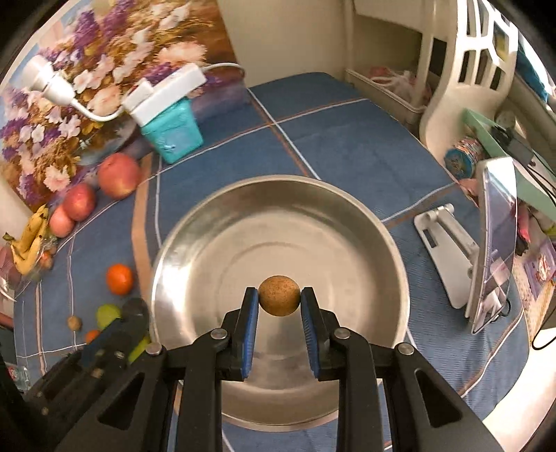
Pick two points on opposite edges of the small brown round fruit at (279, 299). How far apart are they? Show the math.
Real span ≈ 2.5 cm
Edge pixels: (279, 275), (279, 316)
Span in pixels = 316 − 275 = 41 px
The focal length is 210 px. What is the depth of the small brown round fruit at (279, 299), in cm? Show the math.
Distance from the camera = focal length × real span ÷ span in pixels = 210 × 2.5 ÷ 41 = 12.8 cm
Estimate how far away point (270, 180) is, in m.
0.212
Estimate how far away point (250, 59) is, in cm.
32.5
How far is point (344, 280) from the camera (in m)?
0.190
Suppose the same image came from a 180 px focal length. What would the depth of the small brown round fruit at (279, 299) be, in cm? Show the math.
Distance from the camera = focal length × real span ÷ span in pixels = 180 × 2.5 ÷ 41 = 11.0 cm
